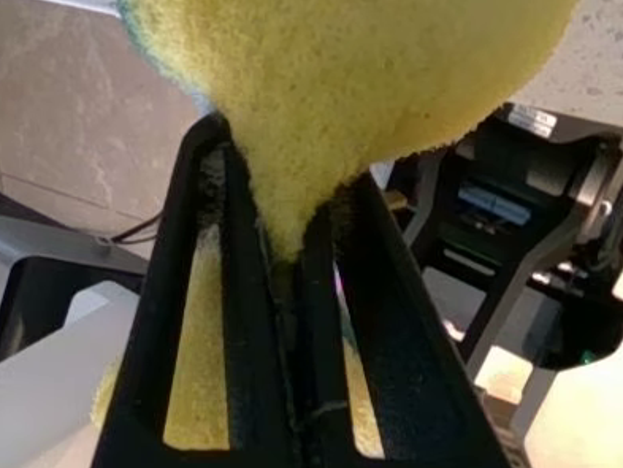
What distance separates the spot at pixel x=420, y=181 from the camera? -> Maybe 108.2 cm.
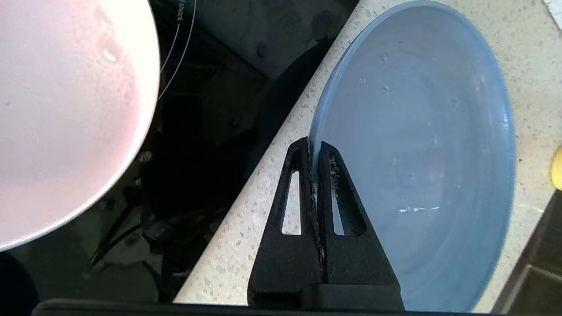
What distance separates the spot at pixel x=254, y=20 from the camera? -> Maybe 16.2 cm.
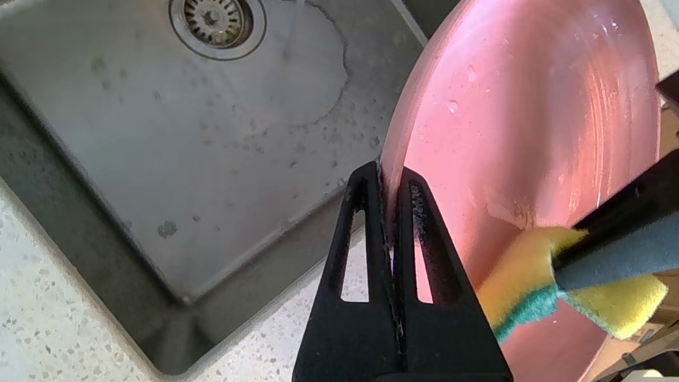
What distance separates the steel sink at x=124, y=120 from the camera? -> Maybe 46.7 cm.
